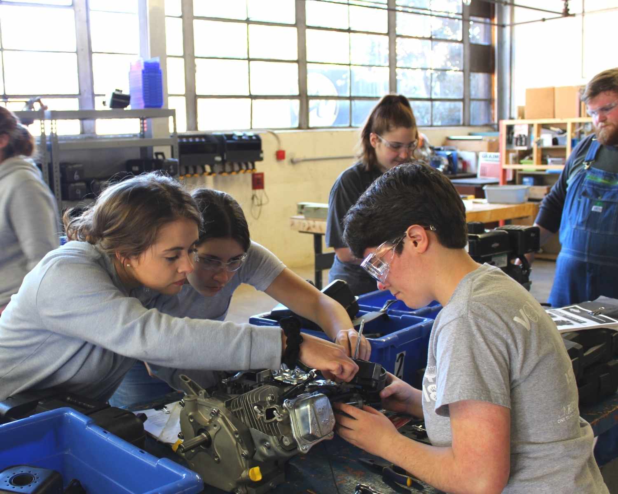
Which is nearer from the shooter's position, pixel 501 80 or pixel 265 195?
pixel 265 195

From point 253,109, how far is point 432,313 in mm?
4711

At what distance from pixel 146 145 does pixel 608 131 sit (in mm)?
3282

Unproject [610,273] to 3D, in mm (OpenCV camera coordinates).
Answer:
(1220, 107, 2623)

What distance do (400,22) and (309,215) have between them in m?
4.33

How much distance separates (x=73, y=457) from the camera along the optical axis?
47.5 inches

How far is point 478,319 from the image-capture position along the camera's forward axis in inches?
40.6

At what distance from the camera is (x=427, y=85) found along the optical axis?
8.15m

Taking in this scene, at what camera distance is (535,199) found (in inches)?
257

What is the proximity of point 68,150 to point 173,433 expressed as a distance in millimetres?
3638

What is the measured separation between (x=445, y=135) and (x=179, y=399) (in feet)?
23.7

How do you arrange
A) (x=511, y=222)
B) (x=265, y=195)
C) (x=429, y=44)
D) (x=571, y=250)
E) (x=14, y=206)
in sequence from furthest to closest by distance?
(x=429, y=44)
(x=265, y=195)
(x=511, y=222)
(x=571, y=250)
(x=14, y=206)

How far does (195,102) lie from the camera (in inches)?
234

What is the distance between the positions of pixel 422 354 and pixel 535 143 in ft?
17.9

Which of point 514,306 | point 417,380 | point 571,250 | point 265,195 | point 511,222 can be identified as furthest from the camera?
point 265,195

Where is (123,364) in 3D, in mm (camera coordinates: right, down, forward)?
(-439, 280, 1539)

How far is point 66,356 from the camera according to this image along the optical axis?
1.42 metres

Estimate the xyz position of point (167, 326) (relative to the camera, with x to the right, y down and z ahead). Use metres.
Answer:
(-0.29, 0.16, 1.31)

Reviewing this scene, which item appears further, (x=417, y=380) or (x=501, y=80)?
(x=501, y=80)

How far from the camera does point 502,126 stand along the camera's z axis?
693 centimetres

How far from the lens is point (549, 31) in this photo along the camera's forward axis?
825cm

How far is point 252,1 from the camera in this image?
6.22 meters

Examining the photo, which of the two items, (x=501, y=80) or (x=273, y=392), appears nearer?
(x=273, y=392)
